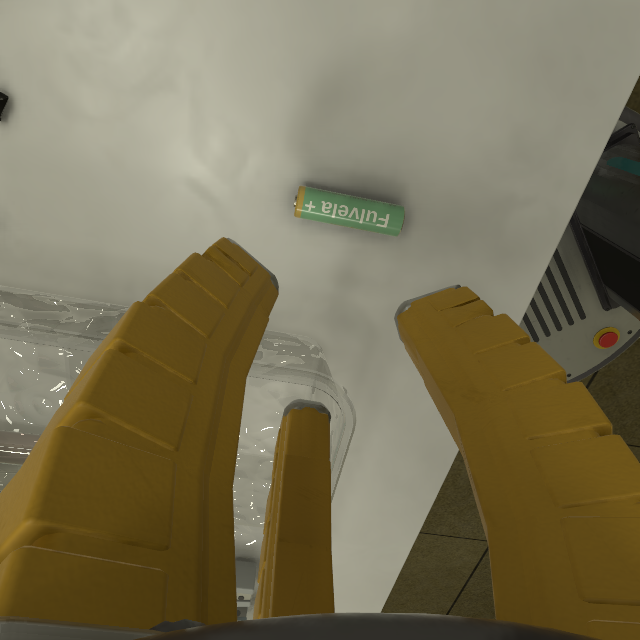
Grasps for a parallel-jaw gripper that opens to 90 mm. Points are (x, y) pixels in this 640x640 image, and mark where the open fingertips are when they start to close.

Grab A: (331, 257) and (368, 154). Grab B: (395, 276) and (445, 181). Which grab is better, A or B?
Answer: A

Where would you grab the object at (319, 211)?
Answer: [[339, 245], [357, 168]]

